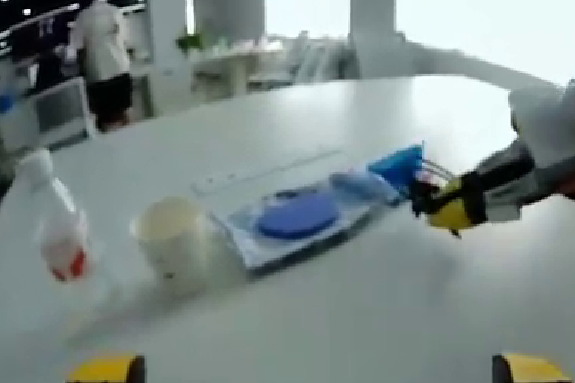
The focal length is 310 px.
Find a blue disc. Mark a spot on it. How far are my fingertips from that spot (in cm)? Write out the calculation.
Where the fingertips would meet: at (310, 348), depth ≈ 12.4 cm
Blue disc: at (298, 218), depth ≈ 38.0 cm
Ahead = object depth - fingertip depth = 38.0 - 12.4 = 25.6 cm
Right of the fingertips ≈ -1.9 cm
Down from the fingertips ≈ -6.0 cm
Straight-line distance = √(ahead² + right² + down²) = √(25.6² + (-1.9)² + (-6.0)²) = 26.4 cm
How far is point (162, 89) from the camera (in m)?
2.507
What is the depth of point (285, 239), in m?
0.360
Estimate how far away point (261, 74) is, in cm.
267.6
